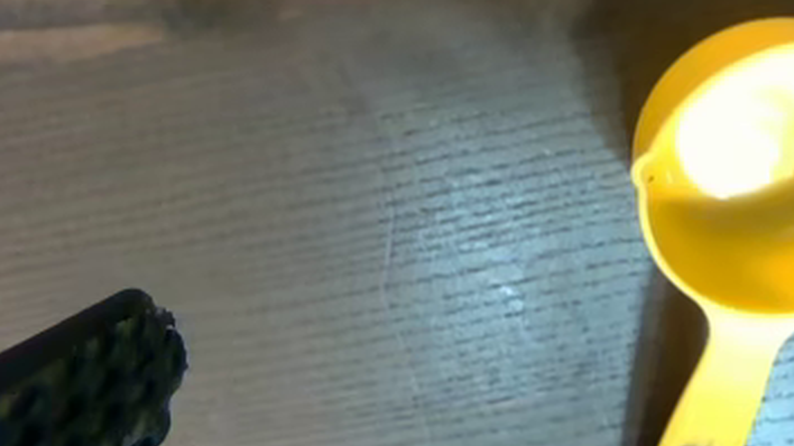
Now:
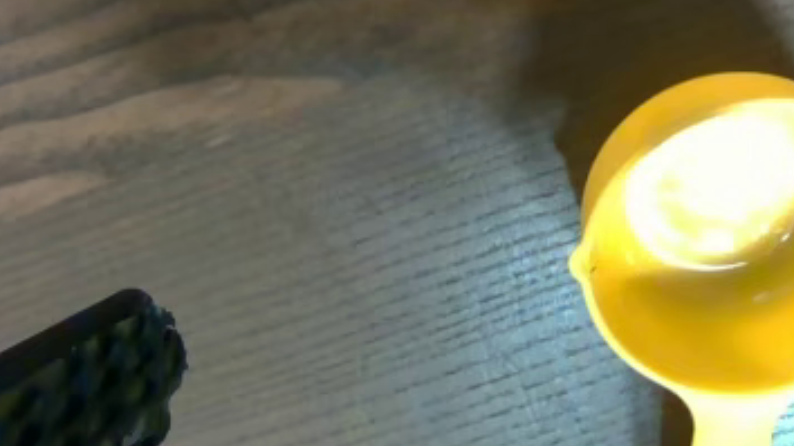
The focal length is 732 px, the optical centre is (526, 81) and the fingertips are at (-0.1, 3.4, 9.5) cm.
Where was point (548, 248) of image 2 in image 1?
[588, 165]
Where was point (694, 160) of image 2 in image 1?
[753, 92]
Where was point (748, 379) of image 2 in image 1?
[766, 303]
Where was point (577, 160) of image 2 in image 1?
[635, 82]
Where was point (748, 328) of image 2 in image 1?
[773, 257]
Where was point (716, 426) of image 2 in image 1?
[729, 342]
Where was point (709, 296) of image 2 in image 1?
[743, 224]
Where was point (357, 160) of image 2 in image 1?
[421, 54]
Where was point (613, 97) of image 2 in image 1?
[678, 27]
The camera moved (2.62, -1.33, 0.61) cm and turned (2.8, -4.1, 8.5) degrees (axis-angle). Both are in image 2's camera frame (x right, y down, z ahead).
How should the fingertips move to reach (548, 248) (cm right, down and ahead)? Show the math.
Match in image 1: (588, 165)
Lens distortion: small
Corrected for the turn = (588, 165) rotated by (-2.8, 4.1, -8.5) degrees = (656, 188)
Shift in x = 656 - 548 = 108 px
Pixels from centre = 656 - 526 = 130 px
Depth = (focal length * move right - pixels from centre * move ahead) / shift = (732 * 2.62 - 130 * 0.61) / 108 = (1917.84 - 79.3) / 108 = 1838.54 / 108 = 17.0 cm
Right of the camera = (x - centre x) * depth / focal length = (548 - 526) * 17.0 / 732 = 0.5 cm
Down from the camera = (y - centre y) * depth / focal length = (248 - 81) * 17.0 / 732 = 3.9 cm
From the fingertips = (right, down, depth) - fingertips = (0.5, 3.9, 17.0) - (-0.1, 3.4, 9.5) = (0.6, 0.5, 7.5) cm
Between the fingers? no
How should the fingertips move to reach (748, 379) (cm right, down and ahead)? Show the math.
Match in image 1: (766, 303)
Lens distortion: small
Corrected for the turn = (766, 303) rotated by (-2.8, 4.1, -8.5) degrees = (864, 306)
Shift in x = 864 - 748 = 116 px
Pixels from centre = 864 - 526 = 338 px
Depth = (focal length * move right - pixels from centre * move ahead) / shift = (732 * 2.62 - 338 * 0.61) / 116 = (1917.84 - 206.18) / 116 = 1711.66 / 116 = 14.8 cm
Right of the camera = (x - centre x) * depth / focal length = (748 - 526) * 14.8 / 732 = 4.5 cm
Down from the camera = (y - centre y) * depth / focal length = (379 - 81) * 14.8 / 732 = 6.0 cm
From the fingertips = (right, down, depth) - fingertips = (4.5, 6.0, 14.8) - (-0.1, 3.4, 9.5) = (4.6, 2.6, 5.3) cm
Between the fingers? no
